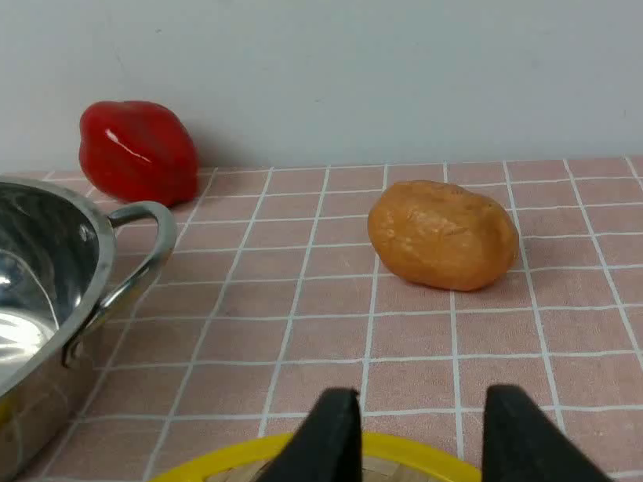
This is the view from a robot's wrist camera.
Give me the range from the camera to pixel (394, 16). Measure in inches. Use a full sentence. The depth of pixel (394, 16) is 20.8 in.
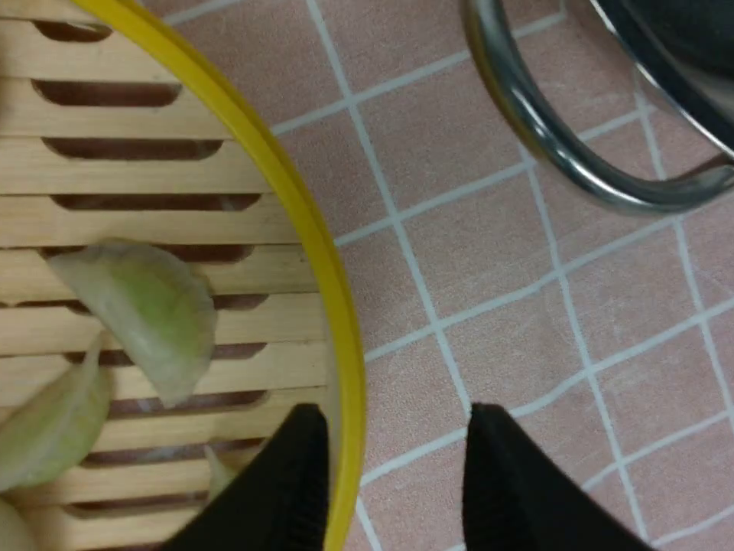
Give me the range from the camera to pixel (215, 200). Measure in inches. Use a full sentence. The depth of pixel (215, 200) is 7.8 in.
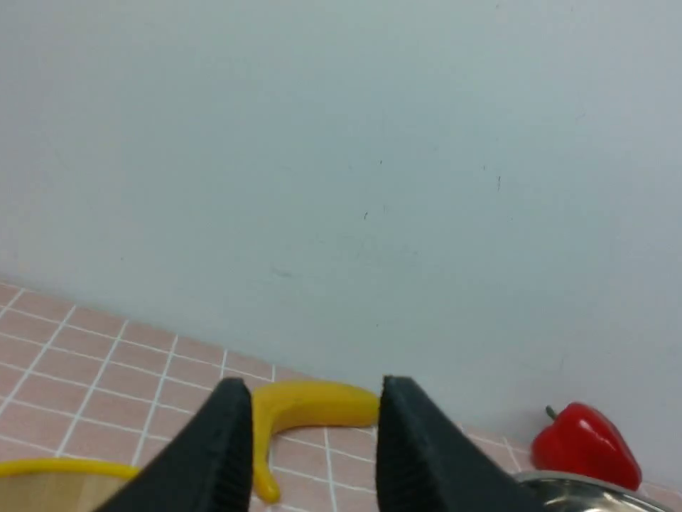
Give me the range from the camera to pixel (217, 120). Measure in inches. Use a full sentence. The depth of pixel (217, 120) is 20.5 in.
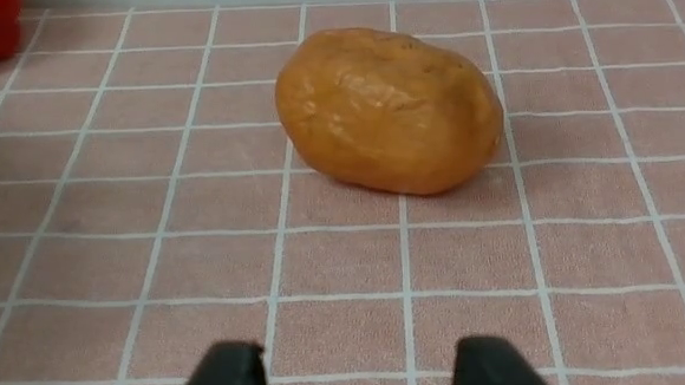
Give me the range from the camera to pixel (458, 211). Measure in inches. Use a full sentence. The depth of pixel (458, 211) is 16.5 in.
